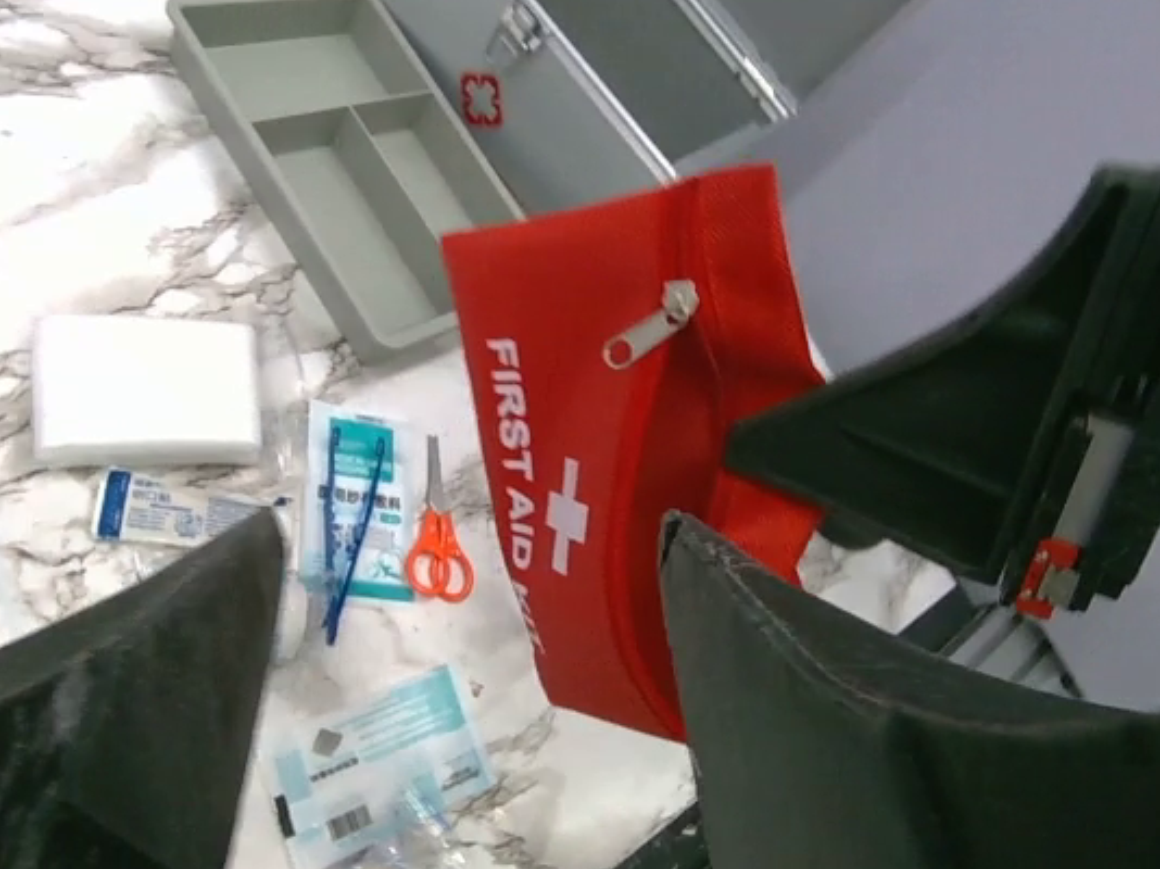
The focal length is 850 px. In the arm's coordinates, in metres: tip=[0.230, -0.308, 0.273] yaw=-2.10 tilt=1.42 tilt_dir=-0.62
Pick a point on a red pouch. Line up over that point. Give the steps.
Red pouch: pixel (613, 396)
Spot straight below the gripper: (175, 748)
Offset right in the image ≈ 0.068 m
Offset up in the image ≈ 0.072 m
Image right, in the arm's axes = (cos(yaw), sin(yaw)) = (cos(-2.10), sin(-2.10)) = (-0.505, -0.863)
Image up, in the arm's axes = (-sin(yaw), cos(yaw)) = (0.863, -0.505)
Move = offset right * image right + offset up * image up = 0.068 * (-0.505, -0.863) + 0.072 * (0.863, -0.505) = (0.028, -0.095) m
Goal = tip + move = (0.230, -0.308) + (0.028, -0.095) = (0.258, -0.403) m
Distance to move = sqrt(0.028^2 + (-0.095)^2) = 0.099 m
Lined up already (within 0.02 m)? 0.099 >= 0.02, so no
